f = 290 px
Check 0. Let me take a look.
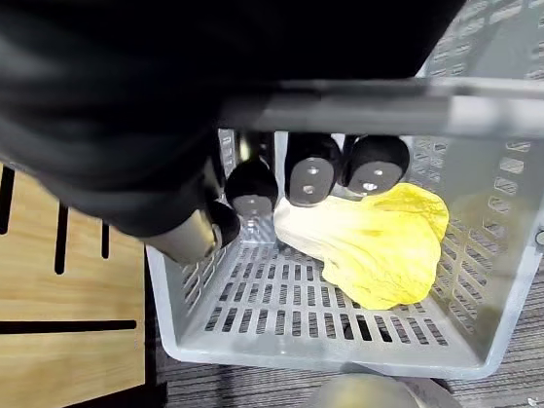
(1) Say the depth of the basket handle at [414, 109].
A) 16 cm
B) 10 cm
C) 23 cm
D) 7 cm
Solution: D) 7 cm
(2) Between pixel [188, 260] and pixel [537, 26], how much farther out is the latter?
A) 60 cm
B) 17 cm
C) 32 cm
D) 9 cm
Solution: D) 9 cm
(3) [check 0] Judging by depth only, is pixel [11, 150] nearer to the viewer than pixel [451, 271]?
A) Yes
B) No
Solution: A) Yes
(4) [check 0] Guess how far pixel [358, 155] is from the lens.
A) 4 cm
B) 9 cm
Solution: B) 9 cm
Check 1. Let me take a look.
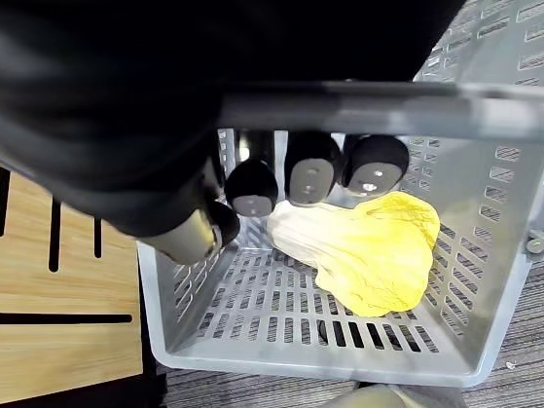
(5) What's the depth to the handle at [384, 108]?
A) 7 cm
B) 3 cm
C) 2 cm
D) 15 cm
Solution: A) 7 cm
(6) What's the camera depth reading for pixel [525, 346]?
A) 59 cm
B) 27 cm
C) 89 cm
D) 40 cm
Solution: A) 59 cm
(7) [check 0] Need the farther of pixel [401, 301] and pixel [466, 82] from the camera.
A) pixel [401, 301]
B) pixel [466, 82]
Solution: A) pixel [401, 301]
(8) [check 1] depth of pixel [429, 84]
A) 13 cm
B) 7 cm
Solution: B) 7 cm
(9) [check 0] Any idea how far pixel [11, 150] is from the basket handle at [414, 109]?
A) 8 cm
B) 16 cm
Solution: A) 8 cm
